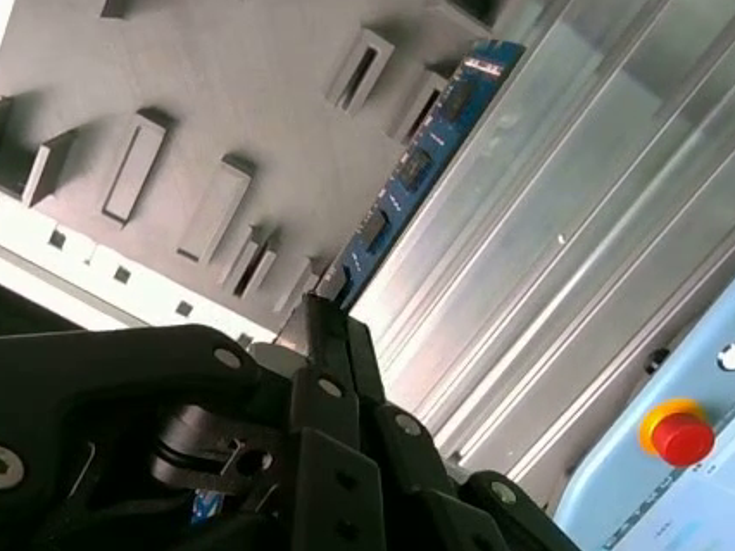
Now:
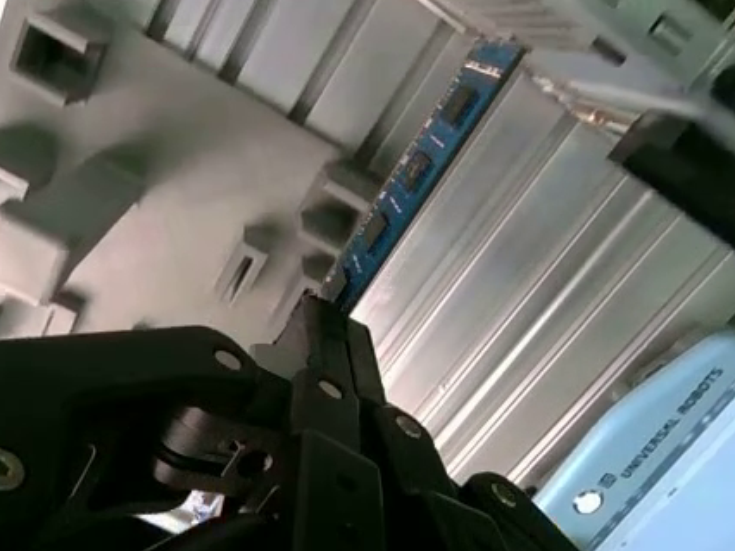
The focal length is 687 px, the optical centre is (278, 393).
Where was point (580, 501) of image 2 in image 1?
[726, 356]
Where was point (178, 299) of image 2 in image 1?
[279, 121]
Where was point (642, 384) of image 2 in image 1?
out of view
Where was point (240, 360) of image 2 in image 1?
on the gripper
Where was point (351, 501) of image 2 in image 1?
on the gripper
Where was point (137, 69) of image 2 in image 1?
out of view
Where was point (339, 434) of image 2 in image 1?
on the gripper
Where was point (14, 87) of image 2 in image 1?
out of view
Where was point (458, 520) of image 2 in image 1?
on the gripper
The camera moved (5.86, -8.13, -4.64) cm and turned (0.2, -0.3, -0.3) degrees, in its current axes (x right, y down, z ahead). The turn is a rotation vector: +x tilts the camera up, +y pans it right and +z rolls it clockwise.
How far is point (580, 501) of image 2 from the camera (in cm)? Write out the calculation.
In image 1: (726, 356)
Lens distortion: small
With the camera's turn undone = (726, 356) rotated by (-0.2, 0.3, 0.3) degrees = (731, 361)
Shift in x = 731 - 580 = 151 px
Pixels from centre = 731 - 278 = 453 px
Depth = (focal length * move right - pixels from centre * move ahead) / shift = (687 * 5.86 - 453 * (-4.64)) / 151 = (4025.82 - (-2101.92)) / 151 = 6127.74 / 151 = 40.6 cm
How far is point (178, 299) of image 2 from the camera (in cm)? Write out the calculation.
In image 1: (279, 121)
Lens distortion: small
With the camera's turn undone = (279, 121) rotated by (-0.2, 0.3, 0.3) degrees = (284, 124)
Shift in y = 124 - 299 = -175 px
Pixels from centre = 124 - 393 = -269 px
Depth = (focal length * move down - pixels from centre * move ahead) / shift = (687 * (-8.13) - (-269) * (-4.64)) / (-175) = (-5585.31 - 1248.16) / (-175) = -6833.47 / (-175) = 39.0 cm
